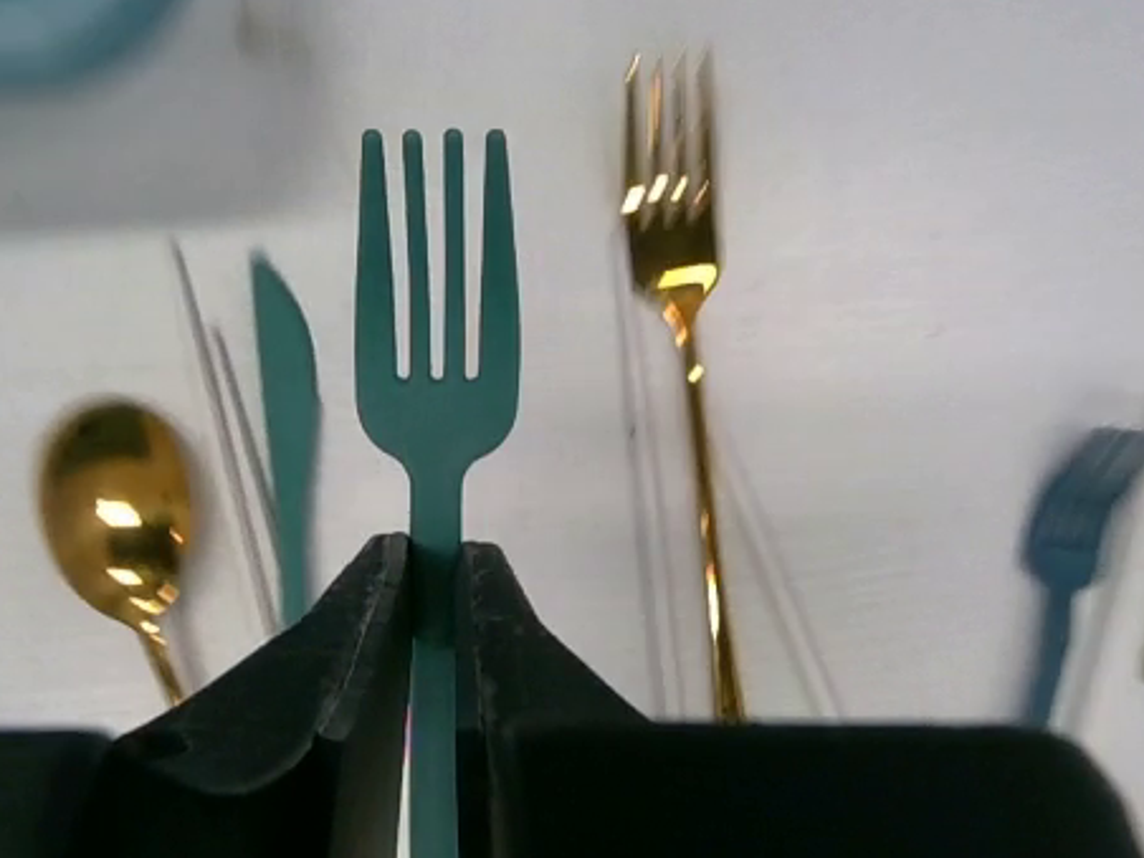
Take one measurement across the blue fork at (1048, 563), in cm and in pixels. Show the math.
Actual span ≈ 2.0 cm
Opposite edges: (1024, 554), (1092, 580)
Span in pixels = √((1092 − 1024)² + (580 − 554)²) = 73 px
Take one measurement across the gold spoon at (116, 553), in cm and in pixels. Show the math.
Actual span ≈ 3.3 cm
Opposite edges: (51, 553), (186, 553)
Span in pixels = 186 − 51 = 135 px
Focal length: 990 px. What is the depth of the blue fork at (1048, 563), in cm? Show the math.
Distance = focal length × actual span ÷ span in pixels = 990 × 2.0 ÷ 73 = 27.1 cm
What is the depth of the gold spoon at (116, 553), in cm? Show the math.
Distance = focal length × actual span ÷ span in pixels = 990 × 3.3 ÷ 135 = 24.2 cm
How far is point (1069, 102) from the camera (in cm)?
24.4
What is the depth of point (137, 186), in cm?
24.1
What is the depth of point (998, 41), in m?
0.241
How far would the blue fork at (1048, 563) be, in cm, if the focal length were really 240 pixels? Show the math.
Distance = focal length × actual span ÷ span in pixels = 240 × 2.0 ÷ 73 = 6.6 cm
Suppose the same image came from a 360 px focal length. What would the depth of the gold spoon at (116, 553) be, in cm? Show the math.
Distance = focal length × actual span ÷ span in pixels = 360 × 3.3 ÷ 135 = 8.8 cm
